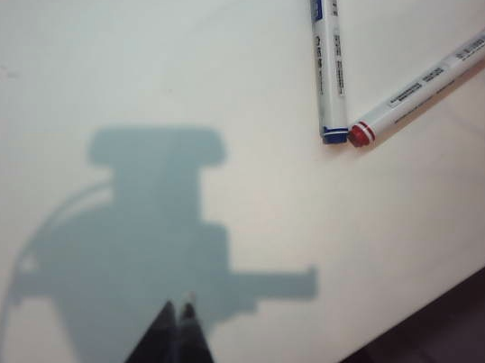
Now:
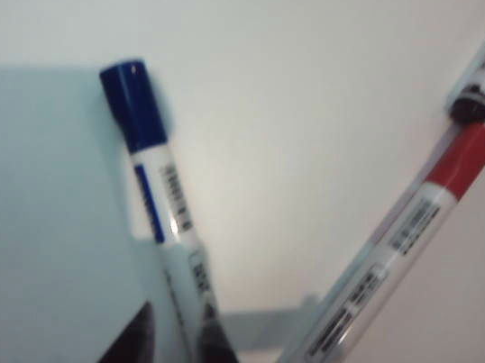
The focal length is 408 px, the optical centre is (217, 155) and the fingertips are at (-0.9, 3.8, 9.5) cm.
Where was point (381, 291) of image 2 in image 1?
[444, 77]
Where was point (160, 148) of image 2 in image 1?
out of view
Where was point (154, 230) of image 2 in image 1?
[316, 13]
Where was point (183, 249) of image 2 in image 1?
[331, 24]
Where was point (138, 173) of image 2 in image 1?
out of view
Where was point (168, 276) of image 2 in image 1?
[318, 39]
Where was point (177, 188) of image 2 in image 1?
out of view
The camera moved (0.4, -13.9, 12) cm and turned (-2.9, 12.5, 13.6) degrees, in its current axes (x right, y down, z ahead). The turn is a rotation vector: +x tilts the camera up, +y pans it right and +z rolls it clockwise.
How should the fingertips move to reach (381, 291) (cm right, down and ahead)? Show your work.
Same point in image 1: (444, 77)
Lens distortion: small
Without the rotation = (444, 77) rotated by (2.9, -12.5, -13.6) degrees = (317, 25)
Parallax in y = 25 - 291 = -266 px
Pixels from centre = 25 - 155 = -130 px
Depth = (focal length * move down - pixels from centre * move ahead) / parallax = (408 * (-13.9) - (-130) * 12) / (-266) = (-5671.2 - (-1560)) / (-266) = -4111.2 / (-266) = 15.5 cm
Right of the camera = (x - centre x) * depth / focal length = (381 - 217) * 15.5 / 408 = 6.2 cm
Down from the camera = (y - centre y) * depth / focal length = (291 - 155) * 15.5 / 408 = 5.2 cm
Offset = (right, down, depth) - fingertips = (6.2, 5.2, 15.5) - (-0.9, 3.8, 9.5) = (7.1, 1.4, 6.0) cm
Is that point where the fingertips would close? no
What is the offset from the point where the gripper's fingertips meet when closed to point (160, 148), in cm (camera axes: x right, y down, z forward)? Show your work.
Same point in image 1: out of view, so can't triangulate
Depth by eye: about 14.7 cm
Right of the camera = (x - centre x) * depth / focal length = (160 - 217) * 14.7 / 408 = -2.1 cm
Down from the camera = (y - centre y) * depth / focal length = (148 - 155) * 14.7 / 408 = -0.3 cm
Offset = (right, down, depth) - fingertips = (-2.1, -0.3, 14.7) - (-0.9, 3.8, 9.5) = (-1.2, -4.1, 5.2) cm
Is that point where the fingertips would close? no
